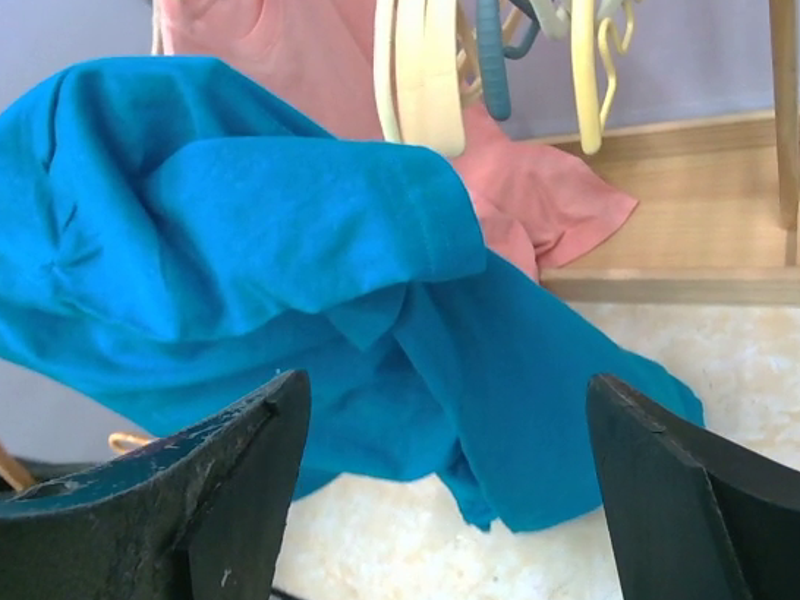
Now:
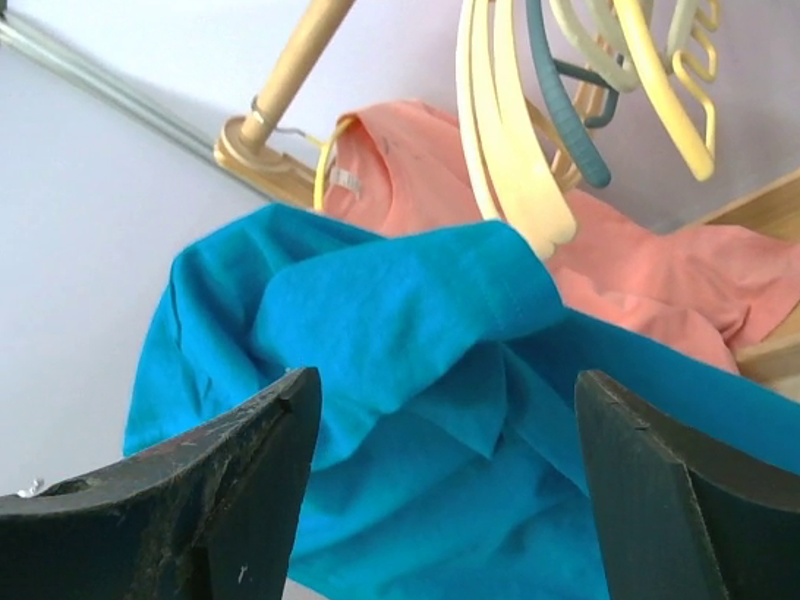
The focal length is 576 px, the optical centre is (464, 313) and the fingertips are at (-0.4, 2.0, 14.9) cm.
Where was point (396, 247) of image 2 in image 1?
[345, 157]
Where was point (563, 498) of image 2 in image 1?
[395, 375]
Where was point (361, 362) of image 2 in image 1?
[287, 261]
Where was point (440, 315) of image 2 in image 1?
[378, 242]
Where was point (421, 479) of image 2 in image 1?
[283, 347]
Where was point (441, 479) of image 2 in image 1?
[303, 349]
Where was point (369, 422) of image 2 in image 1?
[274, 311]
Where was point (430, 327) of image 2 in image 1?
[365, 249]
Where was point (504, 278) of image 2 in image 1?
[444, 225]
